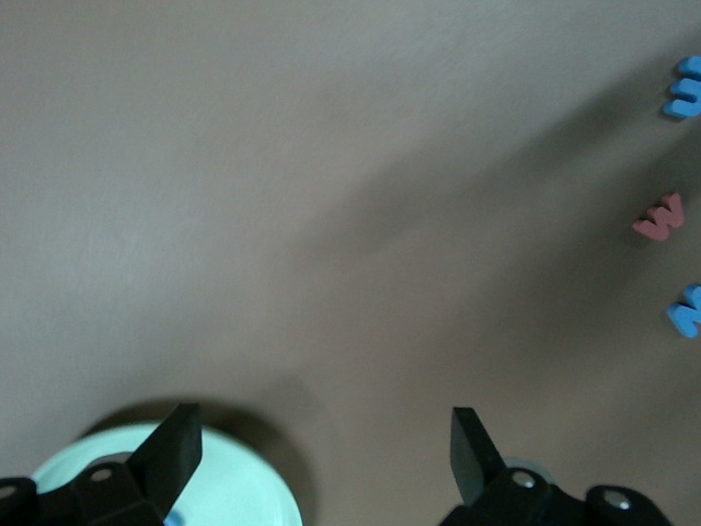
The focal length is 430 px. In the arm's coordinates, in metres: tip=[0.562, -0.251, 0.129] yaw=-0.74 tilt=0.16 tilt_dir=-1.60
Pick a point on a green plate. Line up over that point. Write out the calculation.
Green plate: at (236, 491)
Going straight down, the gripper lands at: (318, 316)
Error right in the image: about -0.067 m
Error up in the image: about -0.134 m
Image right, in the arm's axes = (cos(yaw), sin(yaw)) = (cos(-0.74), sin(-0.74)) = (0.738, -0.674)
Image up, in the arm's axes = (-sin(yaw), cos(yaw)) = (0.674, 0.738)
Move = error right * image right + error up * image up = -0.067 * (0.738, -0.674) + (-0.134) * (0.674, 0.738) = (-0.140, -0.054) m
Goal = tip + move = (0.562, -0.251) + (-0.140, -0.054) = (0.422, -0.305) m
Length of the move = sqrt((-0.140)^2 + (-0.054)^2) = 0.150 m
Lined up before moving (within 0.02 m)? 0.150 >= 0.02, so no
